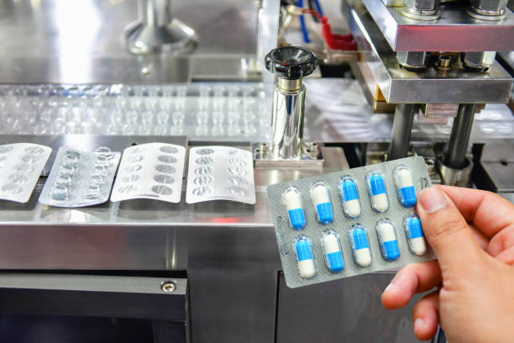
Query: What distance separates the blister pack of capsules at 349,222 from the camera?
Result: 45.8 cm
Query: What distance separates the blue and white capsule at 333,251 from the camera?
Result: 45.2 cm
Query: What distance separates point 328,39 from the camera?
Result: 61.4 cm
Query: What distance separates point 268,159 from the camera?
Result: 51.9 cm
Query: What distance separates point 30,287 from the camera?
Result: 48.7 cm
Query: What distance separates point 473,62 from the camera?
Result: 48.4 cm
